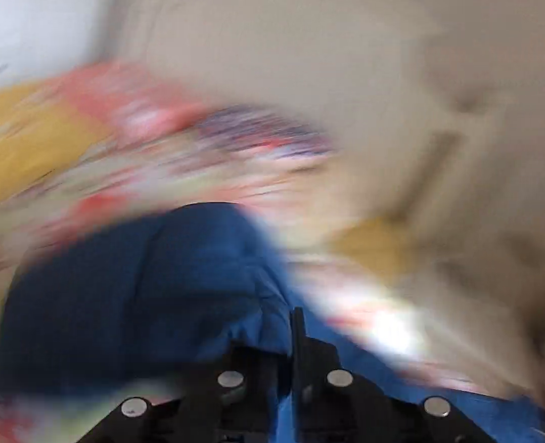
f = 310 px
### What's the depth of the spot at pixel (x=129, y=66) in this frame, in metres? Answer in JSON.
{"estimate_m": 1.227}

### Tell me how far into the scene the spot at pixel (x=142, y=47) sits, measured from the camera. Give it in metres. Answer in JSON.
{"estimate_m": 1.169}

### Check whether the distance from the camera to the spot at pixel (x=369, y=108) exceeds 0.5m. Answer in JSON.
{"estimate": true}

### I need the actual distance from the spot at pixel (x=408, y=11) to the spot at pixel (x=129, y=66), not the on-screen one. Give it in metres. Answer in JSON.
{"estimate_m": 1.193}

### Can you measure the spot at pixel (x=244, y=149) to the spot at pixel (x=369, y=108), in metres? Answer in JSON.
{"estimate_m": 0.451}

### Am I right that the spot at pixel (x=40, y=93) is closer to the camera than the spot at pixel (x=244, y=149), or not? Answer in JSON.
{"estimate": false}

